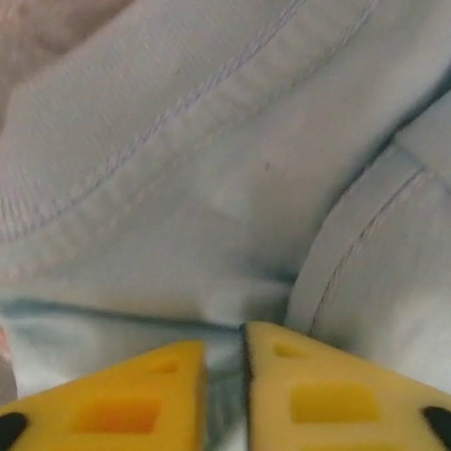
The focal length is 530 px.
Question: Would you say the cloth at (362, 131) is less than 30mm from the gripper's fingertips? Write 1 for yes and 0 for no.
Answer: 0

